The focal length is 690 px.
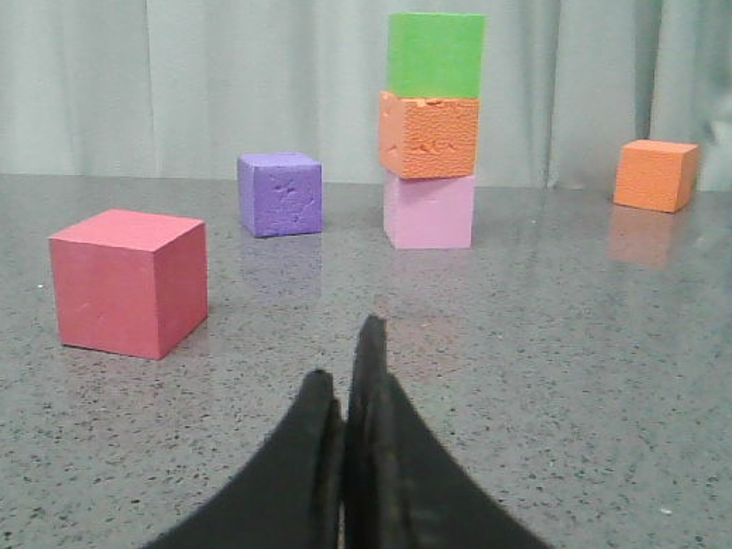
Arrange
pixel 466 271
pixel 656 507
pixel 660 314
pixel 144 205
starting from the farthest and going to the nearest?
1. pixel 144 205
2. pixel 466 271
3. pixel 660 314
4. pixel 656 507

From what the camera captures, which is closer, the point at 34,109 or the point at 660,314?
the point at 660,314

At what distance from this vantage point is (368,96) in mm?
763

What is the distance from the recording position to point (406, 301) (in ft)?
1.49

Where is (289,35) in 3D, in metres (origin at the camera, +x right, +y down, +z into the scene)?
(-0.082, -0.257, 0.742)

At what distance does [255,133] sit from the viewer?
772mm

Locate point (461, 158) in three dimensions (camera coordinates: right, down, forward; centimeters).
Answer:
(7.4, -9.0, 53.6)

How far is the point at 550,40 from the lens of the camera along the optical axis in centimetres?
74.4

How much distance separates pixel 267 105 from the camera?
0.76 meters

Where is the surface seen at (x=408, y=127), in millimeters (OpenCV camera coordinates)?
(32, -110, 516)

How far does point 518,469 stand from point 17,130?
2.309 ft

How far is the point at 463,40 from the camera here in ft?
1.67

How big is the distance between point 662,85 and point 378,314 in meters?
0.50

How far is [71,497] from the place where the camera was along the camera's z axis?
0.26 m

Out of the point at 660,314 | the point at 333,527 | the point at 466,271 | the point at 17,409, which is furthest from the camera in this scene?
the point at 466,271

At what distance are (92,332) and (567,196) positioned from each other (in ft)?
1.76

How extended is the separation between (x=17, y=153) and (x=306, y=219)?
0.40 metres

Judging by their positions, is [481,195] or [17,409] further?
[481,195]

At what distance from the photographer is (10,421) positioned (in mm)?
309

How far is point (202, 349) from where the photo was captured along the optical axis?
380mm

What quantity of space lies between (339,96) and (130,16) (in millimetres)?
235

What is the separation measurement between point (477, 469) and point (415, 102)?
1.002ft

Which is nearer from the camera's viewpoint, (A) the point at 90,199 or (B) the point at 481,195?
(A) the point at 90,199
